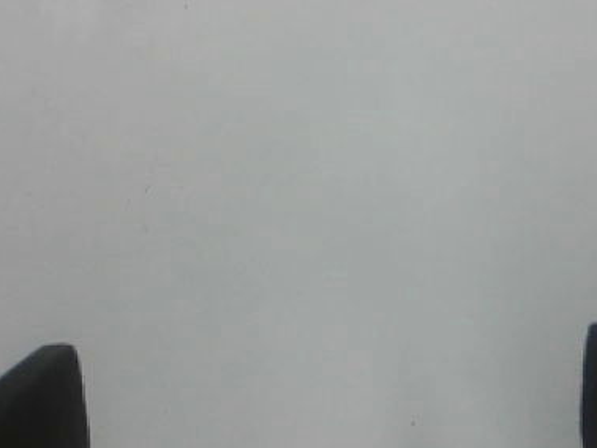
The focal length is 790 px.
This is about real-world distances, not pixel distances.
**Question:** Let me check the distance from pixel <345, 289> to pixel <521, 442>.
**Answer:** 10.2 centimetres.

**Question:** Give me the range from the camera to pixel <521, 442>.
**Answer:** 34.0 centimetres.

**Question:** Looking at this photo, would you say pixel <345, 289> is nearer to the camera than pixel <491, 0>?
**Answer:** Yes.

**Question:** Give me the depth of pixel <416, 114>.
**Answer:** 42.5 centimetres.

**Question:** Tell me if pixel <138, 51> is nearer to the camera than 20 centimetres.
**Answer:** No.

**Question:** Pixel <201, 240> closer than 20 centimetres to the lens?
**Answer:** No.

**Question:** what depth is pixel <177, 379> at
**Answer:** 36.0 centimetres.

